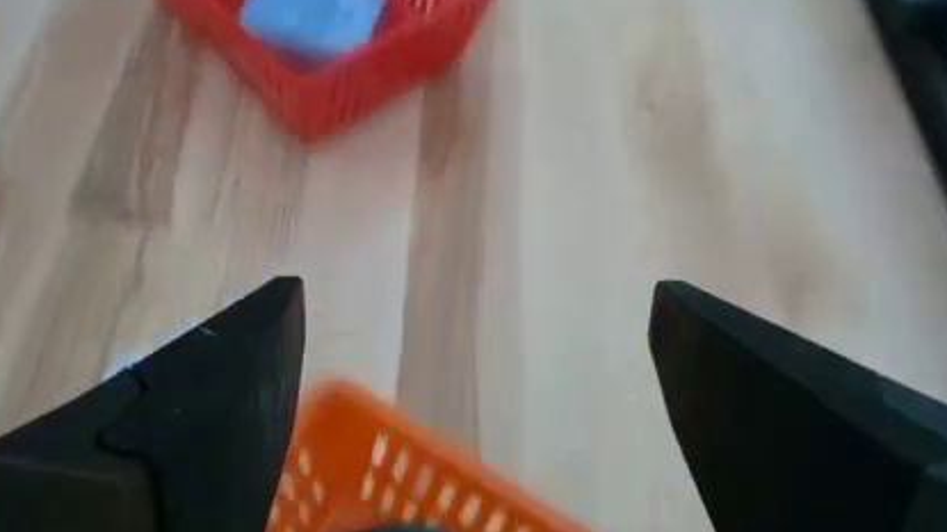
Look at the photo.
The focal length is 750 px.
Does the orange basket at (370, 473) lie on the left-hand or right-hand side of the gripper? The orange basket at (370, 473)? left.
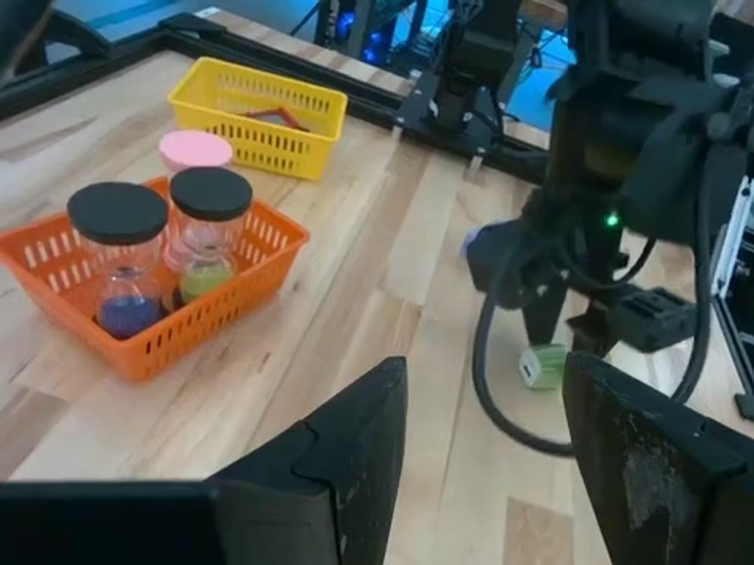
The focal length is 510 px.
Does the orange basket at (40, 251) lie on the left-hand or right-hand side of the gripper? The orange basket at (40, 251)? left.
